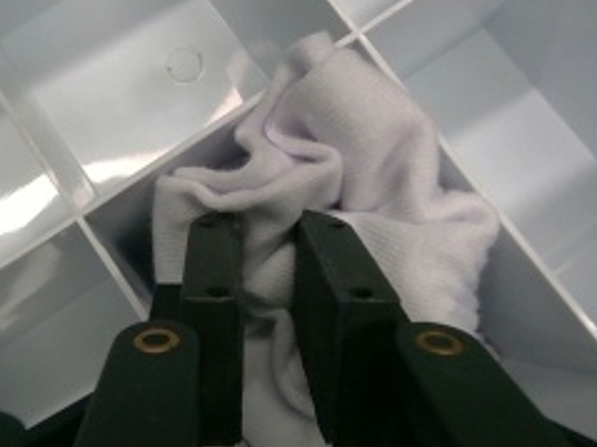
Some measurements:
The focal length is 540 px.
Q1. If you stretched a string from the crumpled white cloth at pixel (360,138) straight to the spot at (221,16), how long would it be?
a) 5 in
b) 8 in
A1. a)

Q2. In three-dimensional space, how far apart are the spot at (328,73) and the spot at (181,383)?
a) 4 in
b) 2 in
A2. a)

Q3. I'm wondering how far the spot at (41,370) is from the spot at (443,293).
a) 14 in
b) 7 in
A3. b)

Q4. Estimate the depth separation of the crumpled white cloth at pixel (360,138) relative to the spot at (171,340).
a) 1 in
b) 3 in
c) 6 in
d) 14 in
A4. b)

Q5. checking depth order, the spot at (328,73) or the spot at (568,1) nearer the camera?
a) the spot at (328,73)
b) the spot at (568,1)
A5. a)

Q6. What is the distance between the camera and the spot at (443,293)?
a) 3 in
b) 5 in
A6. b)

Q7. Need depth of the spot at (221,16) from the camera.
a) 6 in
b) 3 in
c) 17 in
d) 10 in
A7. d)

